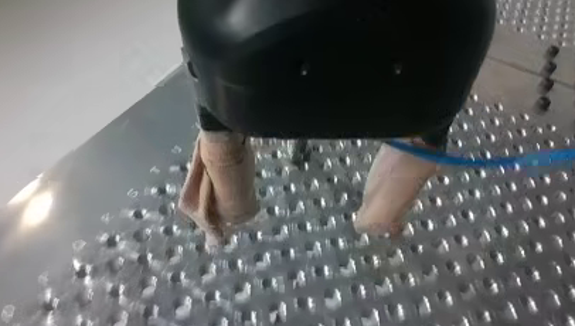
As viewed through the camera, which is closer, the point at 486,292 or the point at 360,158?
the point at 486,292

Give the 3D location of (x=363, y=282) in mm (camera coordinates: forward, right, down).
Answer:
(219, 39, 61)

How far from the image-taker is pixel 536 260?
9.45 inches

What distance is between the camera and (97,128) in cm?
27.5

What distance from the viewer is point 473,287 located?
22.5 centimetres

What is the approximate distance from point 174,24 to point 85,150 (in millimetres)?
155

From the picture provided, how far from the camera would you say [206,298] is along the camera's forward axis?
0.671ft

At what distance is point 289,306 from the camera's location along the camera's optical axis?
0.206 meters

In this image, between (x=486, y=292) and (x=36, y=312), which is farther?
(x=486, y=292)

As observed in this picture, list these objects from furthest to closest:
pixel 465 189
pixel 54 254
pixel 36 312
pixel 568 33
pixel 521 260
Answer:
pixel 568 33 → pixel 465 189 → pixel 521 260 → pixel 54 254 → pixel 36 312

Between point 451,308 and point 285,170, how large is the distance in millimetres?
120

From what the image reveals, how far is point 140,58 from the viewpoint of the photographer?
0.330m

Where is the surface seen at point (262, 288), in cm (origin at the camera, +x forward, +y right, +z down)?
(21.1, -1.2, 6.2)

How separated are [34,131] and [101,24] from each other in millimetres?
127

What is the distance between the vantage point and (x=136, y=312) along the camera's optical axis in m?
0.196

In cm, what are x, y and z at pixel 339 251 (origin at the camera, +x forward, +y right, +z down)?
(23.0, 2.8, 4.8)

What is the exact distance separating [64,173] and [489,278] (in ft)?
0.794

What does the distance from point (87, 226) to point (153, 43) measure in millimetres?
176

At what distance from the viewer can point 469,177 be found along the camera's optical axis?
27.9 cm

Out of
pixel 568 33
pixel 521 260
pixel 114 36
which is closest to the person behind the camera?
pixel 521 260

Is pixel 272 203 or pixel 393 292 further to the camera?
pixel 272 203

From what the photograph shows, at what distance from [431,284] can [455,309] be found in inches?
0.64

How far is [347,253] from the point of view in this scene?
23.0 centimetres
